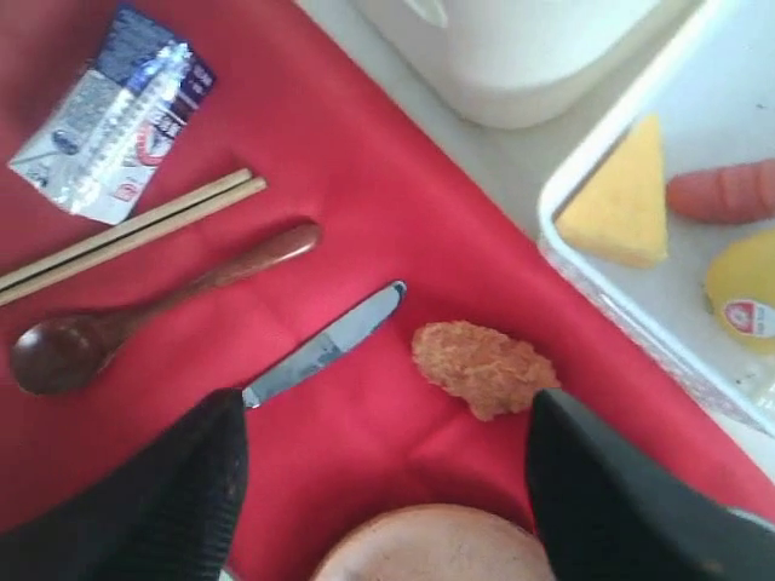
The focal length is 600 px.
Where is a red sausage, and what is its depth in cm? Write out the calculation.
Position in the image: (735, 194)
Edge pixels: (719, 169), (728, 223)
Size in pixels = √((728 − 719)² + (223 − 169)²) = 55 px
True size ≈ 2.6 cm
Distance = focal length × true size ÷ size in pixels = 600 × 2.6 ÷ 55 = 28.4 cm
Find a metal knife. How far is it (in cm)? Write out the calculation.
Position in the image: (345, 333)
Edge pixels: (317, 334), (335, 359)
Size in pixels = √((335 − 317)² + (359 − 334)²) = 31 px
True size ≈ 1.6 cm
Distance = focal length × true size ÷ size in pixels = 600 × 1.6 ÷ 31 = 31.0 cm
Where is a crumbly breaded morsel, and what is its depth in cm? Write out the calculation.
Position in the image: (486, 368)
Edge pixels: (459, 396), (505, 335)
Size in pixels = √((505 − 459)² + (396 − 335)²) = 76 px
True size ≈ 3.7 cm
Distance = focal length × true size ÷ size in pixels = 600 × 3.7 ÷ 76 = 29.2 cm
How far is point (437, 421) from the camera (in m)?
0.30
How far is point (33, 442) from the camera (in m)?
0.32
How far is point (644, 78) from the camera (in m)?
0.23
